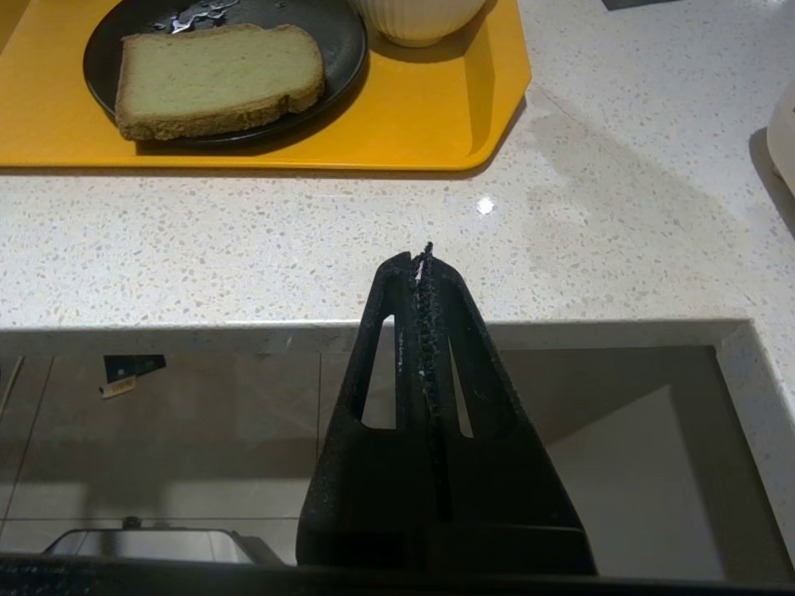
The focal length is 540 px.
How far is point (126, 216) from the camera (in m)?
0.34
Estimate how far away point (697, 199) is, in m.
0.35
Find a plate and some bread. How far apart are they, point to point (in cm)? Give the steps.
Plate: at (345, 42), depth ≈ 39.9 cm
Bread: at (213, 81), depth ≈ 36.5 cm
Difference across the image ≈ 9.9 cm
Depth difference = 39.9 - 36.5 = 3.4 cm
Distance = √(difference across the image² + depth difference²) = √(9.9² + 3.4²) = 10.5 cm
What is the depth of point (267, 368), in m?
1.23
